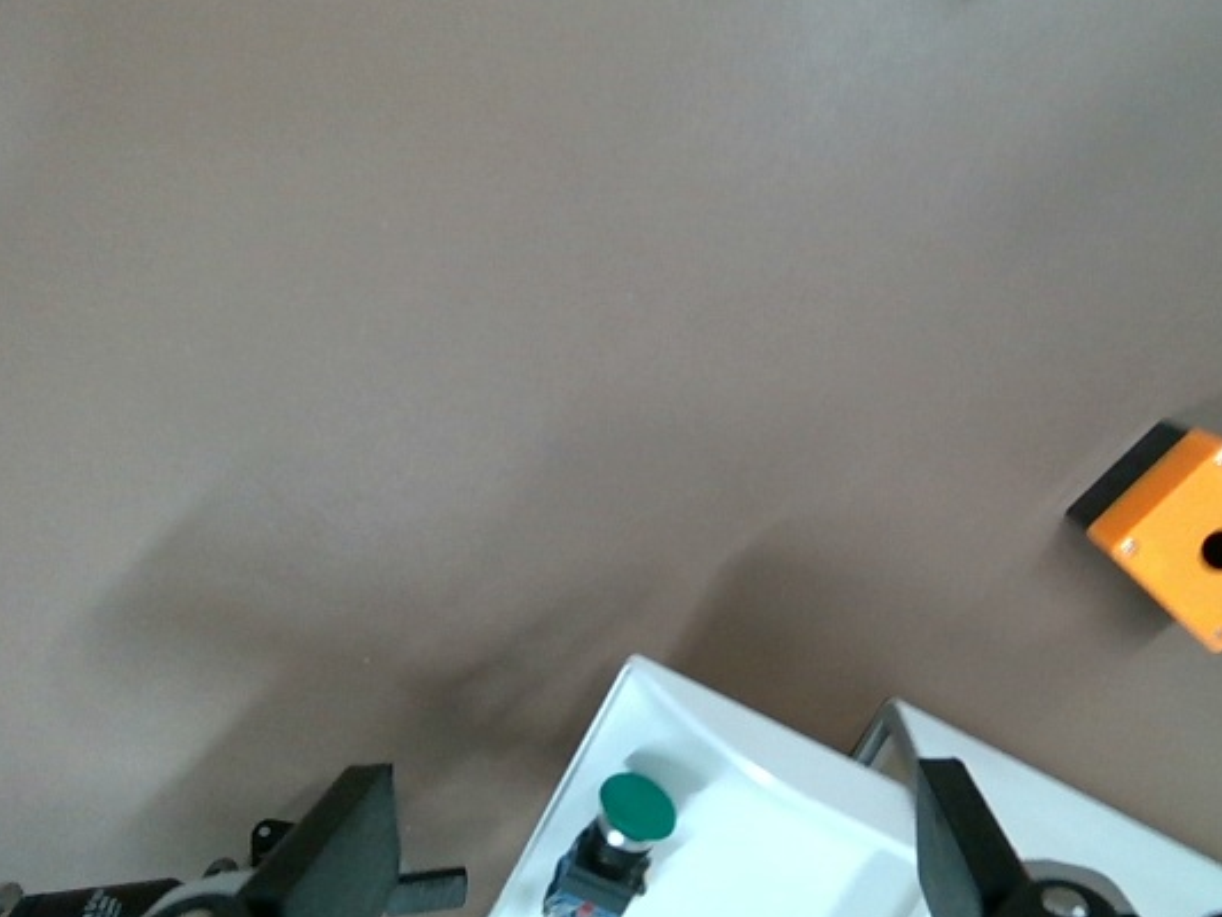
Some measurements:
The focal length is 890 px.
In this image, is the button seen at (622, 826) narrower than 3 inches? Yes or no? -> Yes.
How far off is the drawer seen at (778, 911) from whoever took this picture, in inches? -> 17.0 inches.
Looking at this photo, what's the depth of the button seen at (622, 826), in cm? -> 39.1 centimeters.
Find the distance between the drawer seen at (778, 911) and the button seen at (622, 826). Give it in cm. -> 10.2 centimeters.
